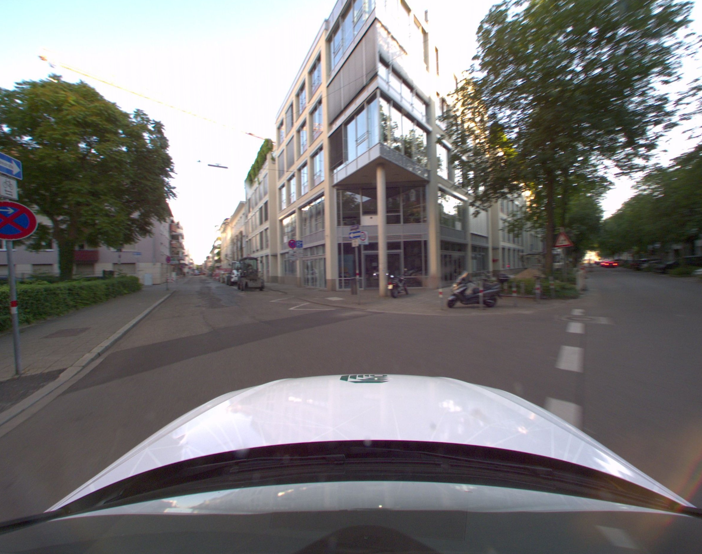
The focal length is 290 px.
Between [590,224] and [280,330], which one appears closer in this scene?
[280,330]

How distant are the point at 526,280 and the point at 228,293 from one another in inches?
748

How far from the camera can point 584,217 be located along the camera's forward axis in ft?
103

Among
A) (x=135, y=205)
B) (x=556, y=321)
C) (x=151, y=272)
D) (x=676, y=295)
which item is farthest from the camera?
(x=151, y=272)

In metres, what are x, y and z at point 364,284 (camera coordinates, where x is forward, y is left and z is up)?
(18.11, -0.87, -0.46)

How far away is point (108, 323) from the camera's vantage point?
9.47 meters

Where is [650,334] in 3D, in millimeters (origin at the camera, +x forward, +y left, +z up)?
(5903, -6293, -1190)

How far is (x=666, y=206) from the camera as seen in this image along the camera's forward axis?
2726 cm

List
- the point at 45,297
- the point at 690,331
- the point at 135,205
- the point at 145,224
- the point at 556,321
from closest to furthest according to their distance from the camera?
the point at 690,331 → the point at 556,321 → the point at 45,297 → the point at 135,205 → the point at 145,224

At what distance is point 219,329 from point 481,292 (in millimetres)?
8580

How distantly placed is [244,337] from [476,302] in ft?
26.4

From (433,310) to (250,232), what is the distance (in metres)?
41.0

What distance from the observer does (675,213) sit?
25738 millimetres

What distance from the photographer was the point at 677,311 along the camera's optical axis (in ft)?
28.1

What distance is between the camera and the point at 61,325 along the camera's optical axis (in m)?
9.24

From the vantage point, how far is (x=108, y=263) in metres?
34.6

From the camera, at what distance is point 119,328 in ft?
28.2

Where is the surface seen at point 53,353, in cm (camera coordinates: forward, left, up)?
(610, 602, -152)

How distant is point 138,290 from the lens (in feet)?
81.8

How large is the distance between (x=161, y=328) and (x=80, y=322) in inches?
140

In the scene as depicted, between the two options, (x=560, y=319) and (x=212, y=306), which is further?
(x=212, y=306)

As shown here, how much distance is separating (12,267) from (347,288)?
37464 mm

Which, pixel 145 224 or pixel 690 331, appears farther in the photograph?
pixel 145 224
